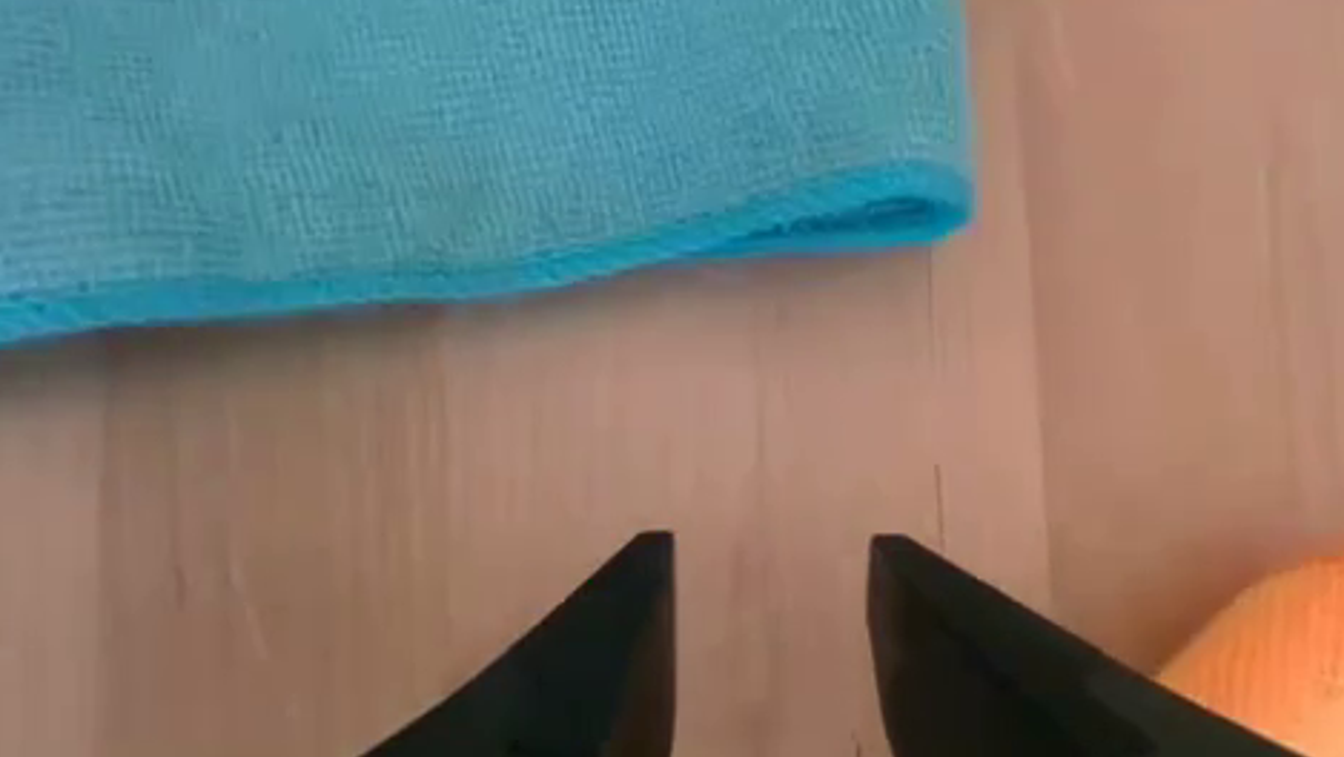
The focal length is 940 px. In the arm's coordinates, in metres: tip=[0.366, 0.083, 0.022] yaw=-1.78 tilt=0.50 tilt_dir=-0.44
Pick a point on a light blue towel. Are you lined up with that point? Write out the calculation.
Light blue towel: at (150, 116)
Spot straight below the gripper: (744, 583)
Gap right in the image ≈ -0.083 m
Gap up in the image ≈ 0.061 m
Image right, in the arm's axes = (cos(yaw), sin(yaw)) = (cos(-1.78), sin(-1.78)) = (-0.208, -0.978)
Image up, in the arm's axes = (-sin(yaw), cos(yaw)) = (0.978, -0.208)
Move = gap right · image right + gap up · image up = -0.083 · (-0.208, -0.978) + 0.061 · (0.978, -0.208) = (0.077, 0.068) m
Goal = tip + move = (0.366, 0.083) + (0.077, 0.068) = (0.443, 0.151) m
Distance to move = √(0.077² + 0.068²) = 0.103 m
Lined up (within 0.02 m)? 0.103 ≥ 0.02, so no
